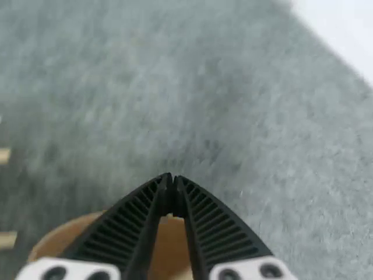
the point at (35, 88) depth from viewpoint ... 14.3 centimetres
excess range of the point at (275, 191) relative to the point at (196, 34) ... 2.9 centimetres
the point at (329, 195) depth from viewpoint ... 24.3 centimetres
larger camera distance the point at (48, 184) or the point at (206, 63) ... the point at (206, 63)
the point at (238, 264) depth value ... 7.5 centimetres
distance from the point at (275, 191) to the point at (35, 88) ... 18.4 centimetres
